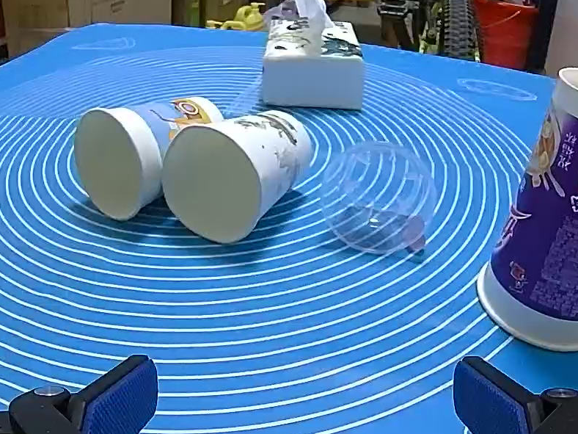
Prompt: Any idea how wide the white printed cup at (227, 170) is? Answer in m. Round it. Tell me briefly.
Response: Somewhere near 0.06 metres.

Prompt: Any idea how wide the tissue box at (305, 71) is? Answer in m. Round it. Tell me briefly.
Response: Somewhere near 0.09 metres.

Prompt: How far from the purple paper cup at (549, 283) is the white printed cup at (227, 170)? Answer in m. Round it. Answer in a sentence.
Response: I get 0.17 metres.

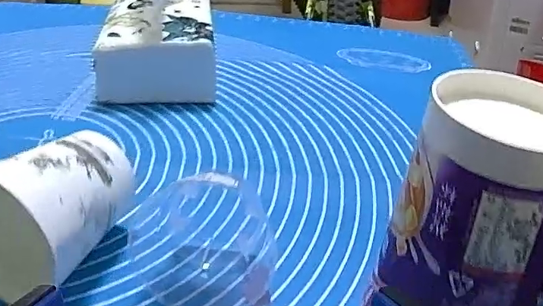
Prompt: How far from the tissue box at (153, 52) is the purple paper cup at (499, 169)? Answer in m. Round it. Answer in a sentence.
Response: I get 0.30 metres.

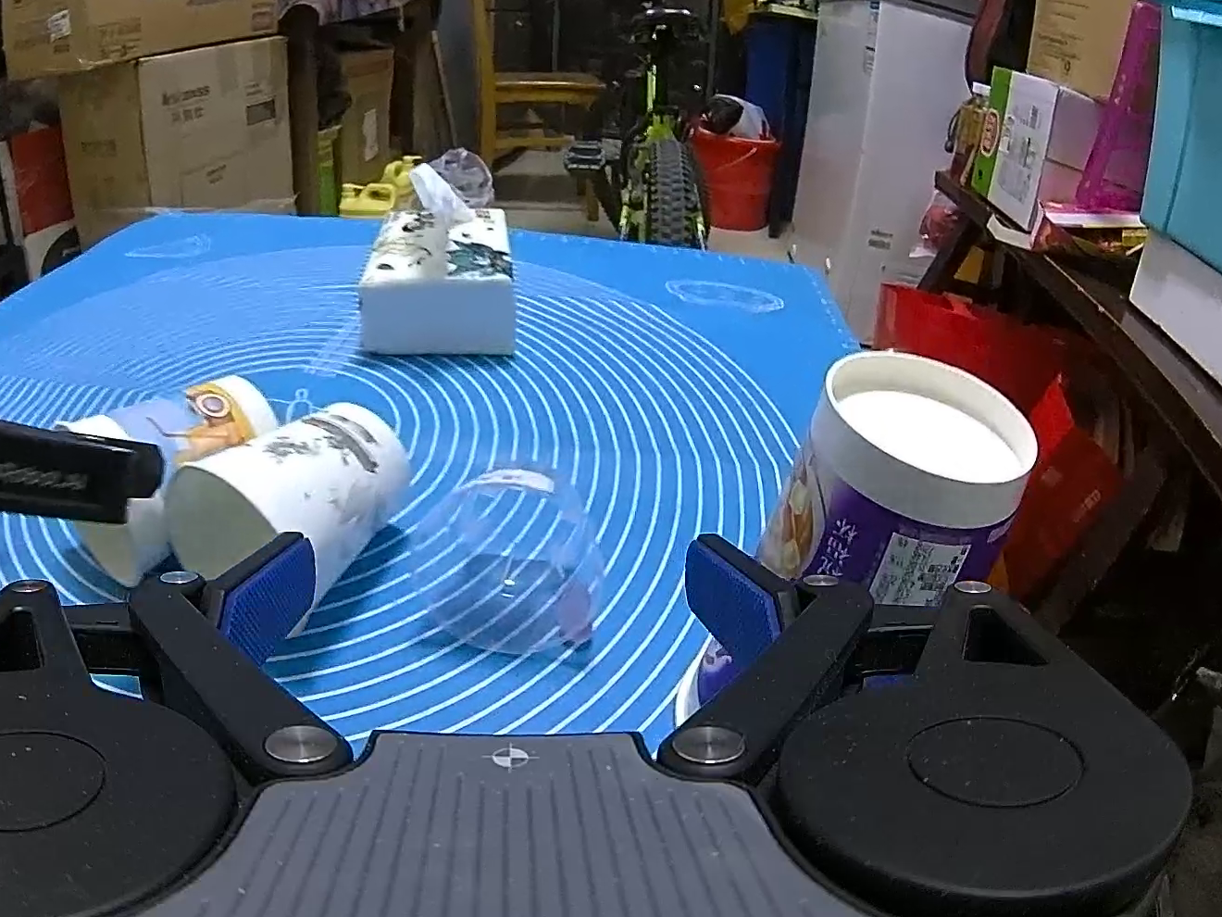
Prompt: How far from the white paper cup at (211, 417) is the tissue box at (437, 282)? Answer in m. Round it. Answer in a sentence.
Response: I get 0.16 metres.

